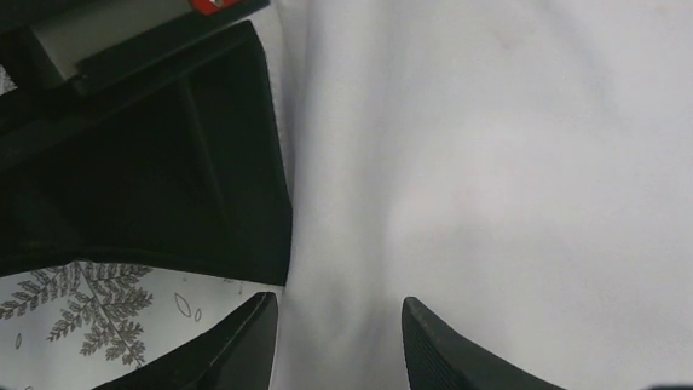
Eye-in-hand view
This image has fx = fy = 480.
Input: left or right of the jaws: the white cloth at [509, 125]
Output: right
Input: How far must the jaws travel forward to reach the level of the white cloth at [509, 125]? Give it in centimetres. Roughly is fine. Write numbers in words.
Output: six centimetres
